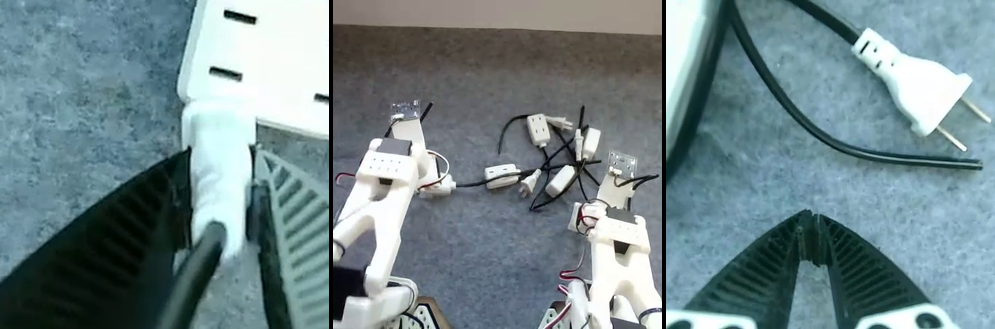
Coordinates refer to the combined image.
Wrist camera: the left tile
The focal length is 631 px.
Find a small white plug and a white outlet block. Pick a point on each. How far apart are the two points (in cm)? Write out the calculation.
Small white plug: pixel (219, 158), depth ≈ 12.4 cm
White outlet block: pixel (312, 63), depth ≈ 13.8 cm
Gap across the image ≈ 2.8 cm
Depth gap = 13.8 - 12.4 = 1.4 cm
Distance = √(gap across the image² + depth gap²) = √(2.8² + 1.4²) = 3.1 cm
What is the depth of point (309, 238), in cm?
10.0
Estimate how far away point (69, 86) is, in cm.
14.7
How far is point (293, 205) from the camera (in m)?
0.109
